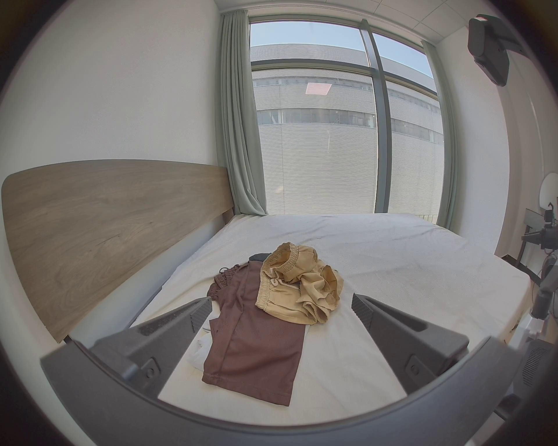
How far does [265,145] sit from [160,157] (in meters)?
1.05

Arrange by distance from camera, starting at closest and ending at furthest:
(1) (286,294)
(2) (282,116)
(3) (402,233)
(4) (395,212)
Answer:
1. (1) (286,294)
2. (3) (402,233)
3. (2) (282,116)
4. (4) (395,212)

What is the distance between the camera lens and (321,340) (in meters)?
0.30

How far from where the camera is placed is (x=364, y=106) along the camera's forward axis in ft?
4.13

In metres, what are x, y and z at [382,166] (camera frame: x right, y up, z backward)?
(1.120, 0.620, -1.379)

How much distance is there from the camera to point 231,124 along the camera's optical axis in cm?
115.4

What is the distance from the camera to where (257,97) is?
4.169ft

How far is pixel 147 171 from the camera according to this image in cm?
47.0

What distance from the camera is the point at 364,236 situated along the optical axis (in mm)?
882

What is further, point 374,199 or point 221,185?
point 374,199

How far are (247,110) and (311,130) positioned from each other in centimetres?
66.1

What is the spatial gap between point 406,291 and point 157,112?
132.3cm

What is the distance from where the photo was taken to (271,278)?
464 millimetres

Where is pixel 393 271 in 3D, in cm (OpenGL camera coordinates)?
(48.2, -20.1, -51.9)

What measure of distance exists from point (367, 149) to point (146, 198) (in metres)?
1.89

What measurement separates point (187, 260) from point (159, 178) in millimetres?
403

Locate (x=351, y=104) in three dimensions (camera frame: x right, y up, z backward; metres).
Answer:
(0.783, 1.284, -1.268)

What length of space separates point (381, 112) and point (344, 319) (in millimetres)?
1921

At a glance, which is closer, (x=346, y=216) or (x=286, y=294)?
(x=286, y=294)

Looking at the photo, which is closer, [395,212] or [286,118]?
[286,118]

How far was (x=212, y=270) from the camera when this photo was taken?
1.887 ft

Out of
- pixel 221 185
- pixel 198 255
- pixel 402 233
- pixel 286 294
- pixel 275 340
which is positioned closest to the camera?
pixel 275 340

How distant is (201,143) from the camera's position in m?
0.96
